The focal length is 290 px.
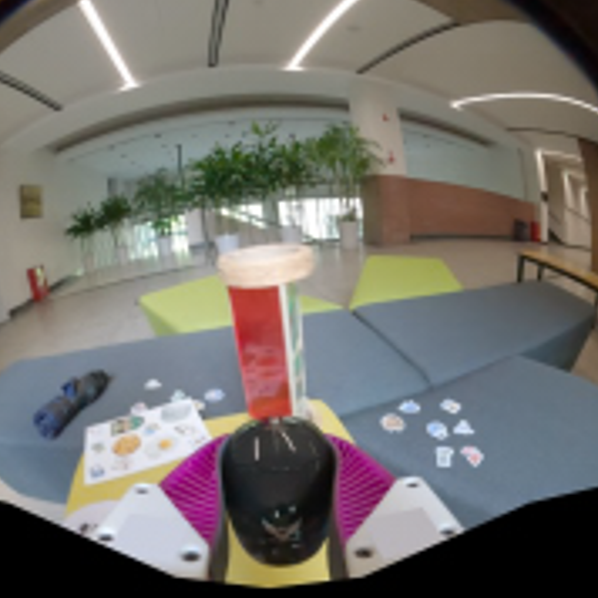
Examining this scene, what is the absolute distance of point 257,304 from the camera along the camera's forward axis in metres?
0.30

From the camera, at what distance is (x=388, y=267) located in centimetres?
149.4

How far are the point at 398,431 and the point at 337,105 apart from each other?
5.98 metres

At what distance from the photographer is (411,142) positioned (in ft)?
18.48

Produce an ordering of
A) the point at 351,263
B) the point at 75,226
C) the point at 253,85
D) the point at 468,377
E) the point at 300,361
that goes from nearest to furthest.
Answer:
the point at 300,361 < the point at 468,377 < the point at 351,263 < the point at 253,85 < the point at 75,226

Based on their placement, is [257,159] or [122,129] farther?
[122,129]

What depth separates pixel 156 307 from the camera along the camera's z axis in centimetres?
114.1

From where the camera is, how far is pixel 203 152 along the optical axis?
17.800 ft

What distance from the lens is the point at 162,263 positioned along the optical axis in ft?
15.59

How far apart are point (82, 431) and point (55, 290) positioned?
5.55 metres

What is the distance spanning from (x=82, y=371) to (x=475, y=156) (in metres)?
8.62

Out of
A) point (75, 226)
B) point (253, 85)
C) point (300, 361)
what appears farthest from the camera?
point (75, 226)

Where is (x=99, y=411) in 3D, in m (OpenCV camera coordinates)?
(-0.427, 0.238, 0.491)

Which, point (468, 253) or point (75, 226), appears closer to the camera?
point (468, 253)

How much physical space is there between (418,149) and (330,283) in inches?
200.65

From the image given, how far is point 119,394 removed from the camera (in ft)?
1.81

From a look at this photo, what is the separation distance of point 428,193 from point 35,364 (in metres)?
5.74

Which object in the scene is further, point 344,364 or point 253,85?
point 253,85

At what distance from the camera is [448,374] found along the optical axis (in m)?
0.58

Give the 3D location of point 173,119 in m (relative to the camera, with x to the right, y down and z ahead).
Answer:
(-2.229, -3.445, 4.367)

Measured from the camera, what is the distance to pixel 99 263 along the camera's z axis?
5.29 metres

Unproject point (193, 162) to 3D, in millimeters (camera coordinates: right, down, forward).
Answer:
(-1369, -1867, 3480)

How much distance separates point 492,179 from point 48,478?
9.13 meters
